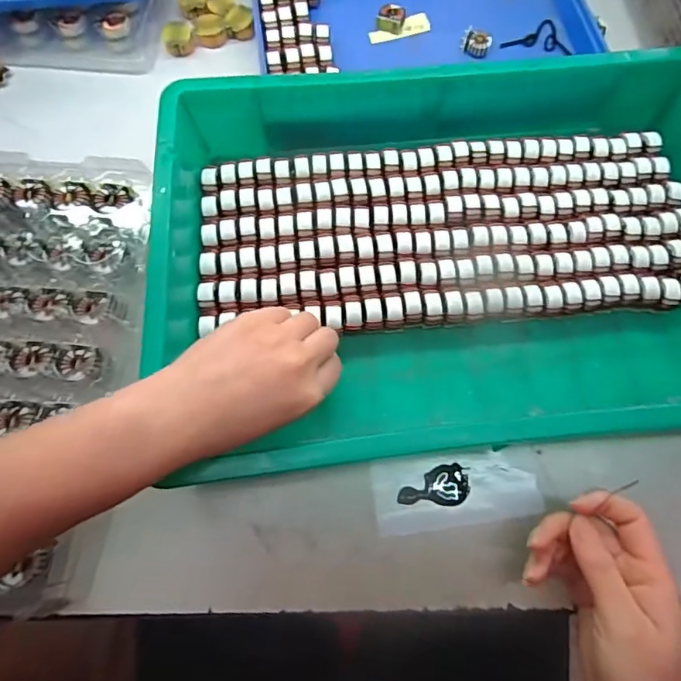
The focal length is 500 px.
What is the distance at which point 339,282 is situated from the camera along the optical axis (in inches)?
14.70

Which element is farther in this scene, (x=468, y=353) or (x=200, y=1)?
(x=200, y=1)

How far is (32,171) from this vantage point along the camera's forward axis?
15.50 inches

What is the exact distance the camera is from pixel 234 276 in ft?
1.25

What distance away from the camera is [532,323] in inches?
15.17

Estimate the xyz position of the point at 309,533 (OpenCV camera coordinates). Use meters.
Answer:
(-0.019, 0.126, 0.357)

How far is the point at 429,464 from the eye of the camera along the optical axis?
0.36 meters

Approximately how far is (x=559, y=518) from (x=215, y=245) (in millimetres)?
298

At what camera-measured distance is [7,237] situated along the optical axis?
38.4 centimetres

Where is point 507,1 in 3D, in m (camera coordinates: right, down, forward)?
(0.176, -0.357, 0.475)

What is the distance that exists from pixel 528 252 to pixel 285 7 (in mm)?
332

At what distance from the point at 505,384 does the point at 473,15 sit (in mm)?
382

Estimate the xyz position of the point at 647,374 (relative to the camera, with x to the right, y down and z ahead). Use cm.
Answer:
(23.4, 2.4, 37.3)

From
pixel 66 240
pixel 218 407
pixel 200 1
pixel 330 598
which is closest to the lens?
pixel 218 407

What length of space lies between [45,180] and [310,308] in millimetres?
234

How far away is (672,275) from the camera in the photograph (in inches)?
14.57

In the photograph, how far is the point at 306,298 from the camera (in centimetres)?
37.2

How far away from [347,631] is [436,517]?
11.66 inches

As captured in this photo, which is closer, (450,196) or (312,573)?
(312,573)

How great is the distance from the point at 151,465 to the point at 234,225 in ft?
0.66

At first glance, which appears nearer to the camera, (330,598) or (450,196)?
(330,598)

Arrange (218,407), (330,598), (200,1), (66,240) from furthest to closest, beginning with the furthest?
(200,1) → (66,240) → (330,598) → (218,407)
